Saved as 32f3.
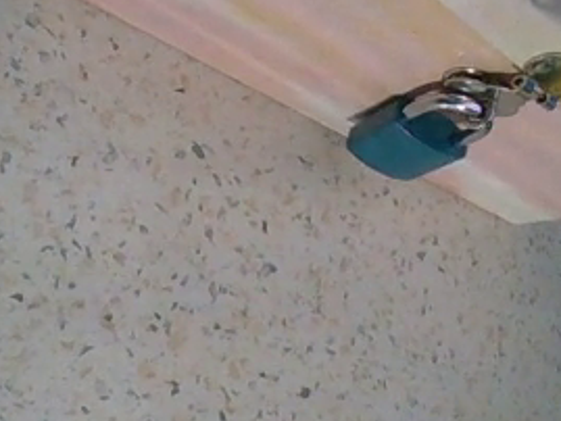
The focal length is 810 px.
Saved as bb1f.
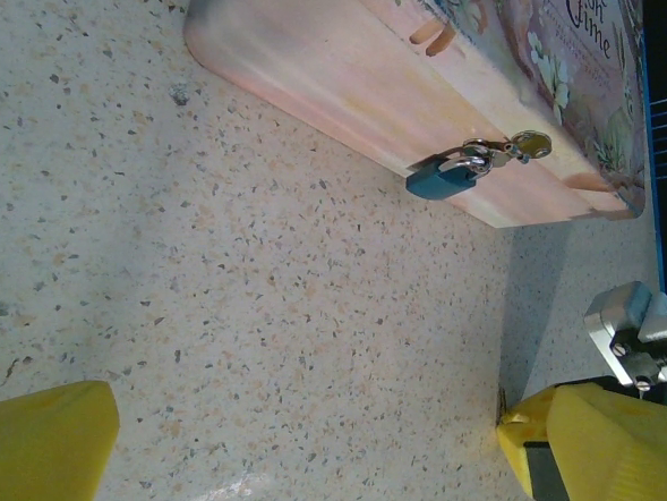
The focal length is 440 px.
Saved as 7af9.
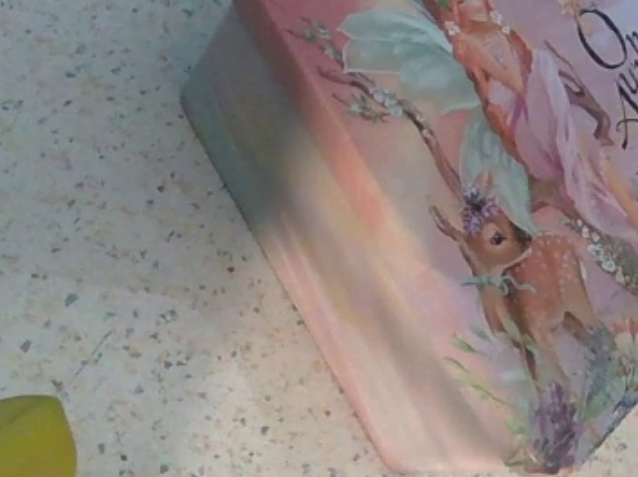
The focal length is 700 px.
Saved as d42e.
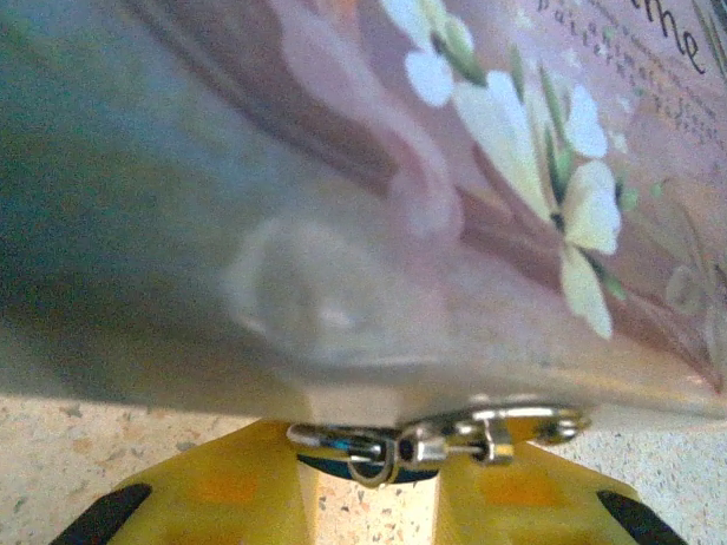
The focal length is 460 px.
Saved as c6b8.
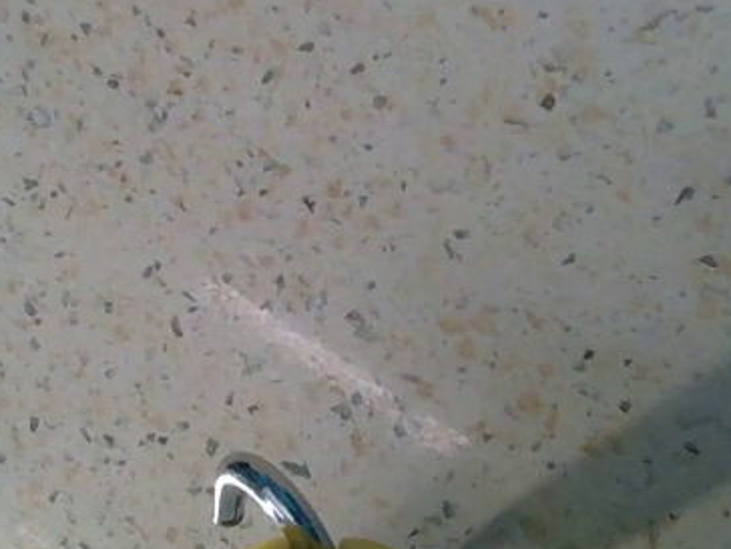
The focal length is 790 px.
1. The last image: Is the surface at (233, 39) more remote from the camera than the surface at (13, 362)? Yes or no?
No.
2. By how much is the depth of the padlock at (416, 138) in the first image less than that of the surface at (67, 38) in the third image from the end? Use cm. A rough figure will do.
5 cm.
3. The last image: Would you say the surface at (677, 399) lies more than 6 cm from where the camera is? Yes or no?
Yes.
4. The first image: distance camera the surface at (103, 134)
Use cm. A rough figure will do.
19 cm.
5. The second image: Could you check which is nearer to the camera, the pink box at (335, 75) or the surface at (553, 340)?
The pink box at (335, 75).
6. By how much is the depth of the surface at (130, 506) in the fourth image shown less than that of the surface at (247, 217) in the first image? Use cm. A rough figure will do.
16 cm.
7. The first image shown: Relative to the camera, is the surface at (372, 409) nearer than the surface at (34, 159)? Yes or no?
No.
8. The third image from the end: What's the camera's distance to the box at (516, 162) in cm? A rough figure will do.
22 cm.
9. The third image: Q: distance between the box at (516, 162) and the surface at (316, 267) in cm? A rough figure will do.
7 cm.
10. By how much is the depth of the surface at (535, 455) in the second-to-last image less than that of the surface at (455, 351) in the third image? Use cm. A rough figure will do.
12 cm.
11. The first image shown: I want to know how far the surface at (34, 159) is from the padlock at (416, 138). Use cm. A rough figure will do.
10 cm.
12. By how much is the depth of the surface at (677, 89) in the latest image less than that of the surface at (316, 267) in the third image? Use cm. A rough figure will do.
14 cm.
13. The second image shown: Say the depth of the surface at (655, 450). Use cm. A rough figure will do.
7 cm.
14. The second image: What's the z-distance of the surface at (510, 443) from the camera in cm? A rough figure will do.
27 cm.
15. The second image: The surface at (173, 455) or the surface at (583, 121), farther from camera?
The surface at (583, 121).
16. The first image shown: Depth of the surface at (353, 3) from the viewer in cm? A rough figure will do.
18 cm.
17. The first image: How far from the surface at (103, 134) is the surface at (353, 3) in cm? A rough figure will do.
7 cm.
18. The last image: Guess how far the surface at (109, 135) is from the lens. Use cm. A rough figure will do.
15 cm.
